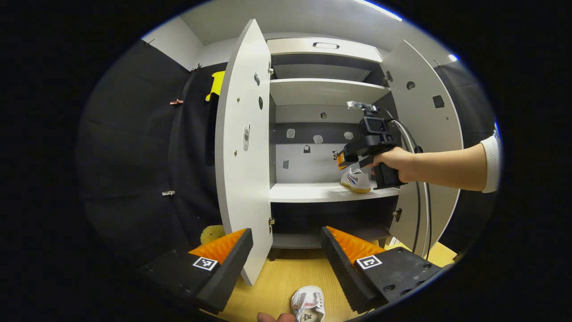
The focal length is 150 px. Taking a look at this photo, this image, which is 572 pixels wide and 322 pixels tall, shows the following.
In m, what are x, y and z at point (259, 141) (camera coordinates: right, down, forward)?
(-0.061, -0.059, 0.334)

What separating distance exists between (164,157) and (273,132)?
30.06 inches

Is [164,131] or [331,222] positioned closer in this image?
[331,222]

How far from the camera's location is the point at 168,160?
73.4cm

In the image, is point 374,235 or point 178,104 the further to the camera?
point 178,104

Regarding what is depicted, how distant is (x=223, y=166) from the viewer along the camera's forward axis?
177mm

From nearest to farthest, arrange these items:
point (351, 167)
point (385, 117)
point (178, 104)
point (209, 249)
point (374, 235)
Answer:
point (209, 249), point (374, 235), point (385, 117), point (351, 167), point (178, 104)

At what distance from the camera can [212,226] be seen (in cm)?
54.4

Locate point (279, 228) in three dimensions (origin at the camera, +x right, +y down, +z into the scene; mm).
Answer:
(-25, 313, 539)

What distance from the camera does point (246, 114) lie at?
25.0cm

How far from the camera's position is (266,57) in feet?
1.13

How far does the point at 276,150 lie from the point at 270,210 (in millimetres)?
365

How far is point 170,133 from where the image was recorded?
750 mm

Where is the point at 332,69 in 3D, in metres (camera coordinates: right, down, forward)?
(0.225, -0.504, 0.517)

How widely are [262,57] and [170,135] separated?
876mm

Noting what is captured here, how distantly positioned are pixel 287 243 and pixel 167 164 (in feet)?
3.00

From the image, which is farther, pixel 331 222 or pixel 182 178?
pixel 182 178

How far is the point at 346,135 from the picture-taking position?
26.04 inches

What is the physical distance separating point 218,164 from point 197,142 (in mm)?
838

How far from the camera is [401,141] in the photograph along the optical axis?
37.0cm

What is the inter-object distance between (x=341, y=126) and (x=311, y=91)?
0.26 metres

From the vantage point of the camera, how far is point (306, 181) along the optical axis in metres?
0.69

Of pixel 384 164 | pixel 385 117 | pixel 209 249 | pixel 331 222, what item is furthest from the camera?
pixel 331 222
